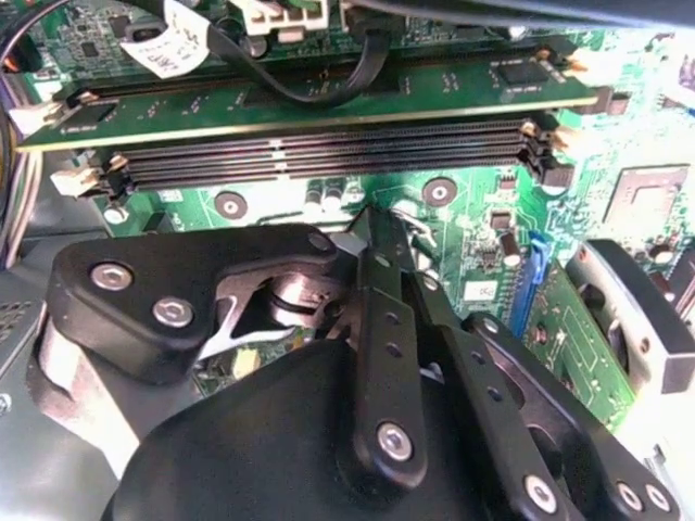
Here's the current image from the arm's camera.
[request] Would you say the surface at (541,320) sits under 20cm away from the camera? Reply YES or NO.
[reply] YES
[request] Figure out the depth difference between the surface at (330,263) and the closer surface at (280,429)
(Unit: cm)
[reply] 4.3cm
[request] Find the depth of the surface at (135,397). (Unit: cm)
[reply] 6.8cm
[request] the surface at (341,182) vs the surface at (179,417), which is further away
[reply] The surface at (341,182)
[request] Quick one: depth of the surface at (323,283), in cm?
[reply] 11.0cm
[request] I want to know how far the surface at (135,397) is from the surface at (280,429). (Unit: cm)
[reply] 2.4cm
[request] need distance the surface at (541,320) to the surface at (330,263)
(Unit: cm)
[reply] 9.9cm
